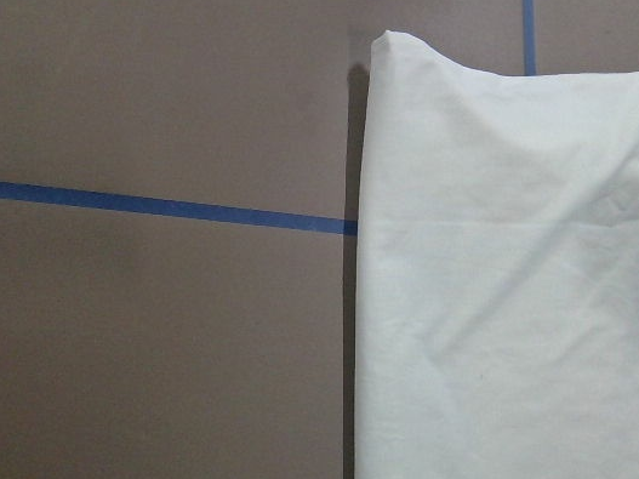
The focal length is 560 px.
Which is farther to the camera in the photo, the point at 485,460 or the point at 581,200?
the point at 581,200

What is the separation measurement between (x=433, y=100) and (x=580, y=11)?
0.165 meters

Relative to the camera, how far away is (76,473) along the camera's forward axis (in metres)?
0.308

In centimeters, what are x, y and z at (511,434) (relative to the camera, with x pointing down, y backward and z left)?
(12.8, -37.0, -12.5)

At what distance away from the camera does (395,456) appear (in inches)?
13.75

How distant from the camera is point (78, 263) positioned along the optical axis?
32.9 centimetres

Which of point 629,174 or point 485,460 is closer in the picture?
point 485,460

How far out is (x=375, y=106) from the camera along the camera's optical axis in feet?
1.280

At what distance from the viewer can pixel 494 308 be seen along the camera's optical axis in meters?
0.383

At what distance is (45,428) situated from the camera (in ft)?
1.012

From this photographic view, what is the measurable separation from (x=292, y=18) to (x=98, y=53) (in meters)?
0.133

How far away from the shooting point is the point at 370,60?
0.405 meters

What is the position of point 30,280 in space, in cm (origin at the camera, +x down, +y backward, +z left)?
(2.4, -32.1, 16.6)

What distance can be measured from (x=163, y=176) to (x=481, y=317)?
22.7cm

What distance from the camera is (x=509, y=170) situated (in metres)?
0.411

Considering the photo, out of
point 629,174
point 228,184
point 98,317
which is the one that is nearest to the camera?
point 98,317

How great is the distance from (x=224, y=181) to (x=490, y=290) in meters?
0.192

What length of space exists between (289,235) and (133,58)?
15.1 cm

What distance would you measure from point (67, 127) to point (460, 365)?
0.290m

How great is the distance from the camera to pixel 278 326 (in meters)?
0.351

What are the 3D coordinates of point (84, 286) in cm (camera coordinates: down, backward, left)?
(2.8, -32.7, 13.8)

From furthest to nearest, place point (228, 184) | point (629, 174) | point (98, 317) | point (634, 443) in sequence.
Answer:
point (629, 174)
point (634, 443)
point (228, 184)
point (98, 317)
